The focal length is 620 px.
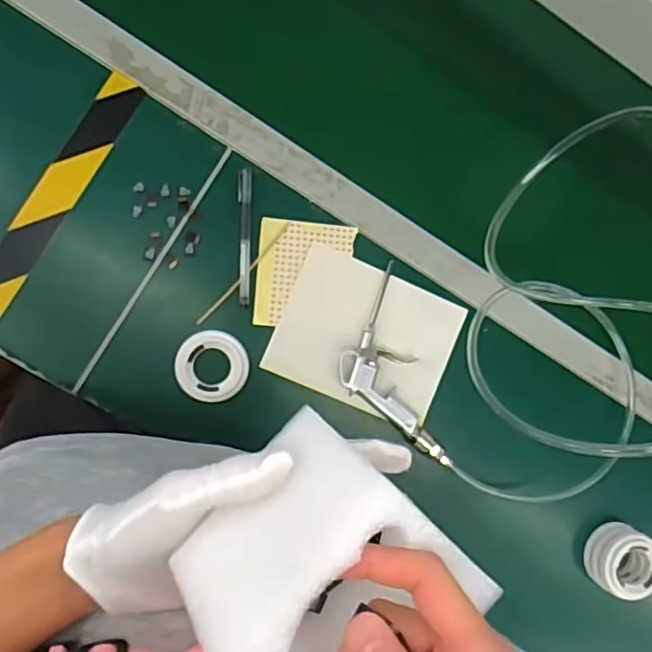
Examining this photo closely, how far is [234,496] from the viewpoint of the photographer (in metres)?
0.278

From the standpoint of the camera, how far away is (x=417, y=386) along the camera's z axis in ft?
2.227

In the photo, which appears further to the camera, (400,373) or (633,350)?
(633,350)

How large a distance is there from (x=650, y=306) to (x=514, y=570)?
0.364 metres

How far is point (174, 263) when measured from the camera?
643 millimetres

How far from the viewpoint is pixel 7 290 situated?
2.030 ft

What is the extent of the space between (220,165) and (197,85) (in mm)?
86

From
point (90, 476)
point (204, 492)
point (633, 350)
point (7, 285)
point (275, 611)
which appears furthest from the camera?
point (633, 350)

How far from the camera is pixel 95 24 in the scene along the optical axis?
2.082 ft

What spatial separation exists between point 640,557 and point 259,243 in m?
0.548

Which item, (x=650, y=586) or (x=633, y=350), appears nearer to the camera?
(x=650, y=586)

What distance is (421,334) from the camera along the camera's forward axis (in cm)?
67.8

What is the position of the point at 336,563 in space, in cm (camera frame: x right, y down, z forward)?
(0.4, 9.1, 23.8)

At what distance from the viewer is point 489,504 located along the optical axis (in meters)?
0.708

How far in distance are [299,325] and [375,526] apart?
43.0cm

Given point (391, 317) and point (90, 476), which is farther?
point (391, 317)

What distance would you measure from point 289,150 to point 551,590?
23.17 inches

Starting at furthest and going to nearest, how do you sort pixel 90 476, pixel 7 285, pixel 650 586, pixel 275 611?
pixel 650 586
pixel 7 285
pixel 90 476
pixel 275 611

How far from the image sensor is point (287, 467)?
274mm

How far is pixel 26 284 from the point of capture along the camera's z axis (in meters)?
0.625

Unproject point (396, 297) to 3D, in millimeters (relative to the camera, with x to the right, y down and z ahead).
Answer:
(76, -31, 676)

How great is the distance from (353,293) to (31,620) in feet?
1.442

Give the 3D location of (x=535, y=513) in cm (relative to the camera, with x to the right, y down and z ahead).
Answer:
(24.3, 21.8, 72.0)
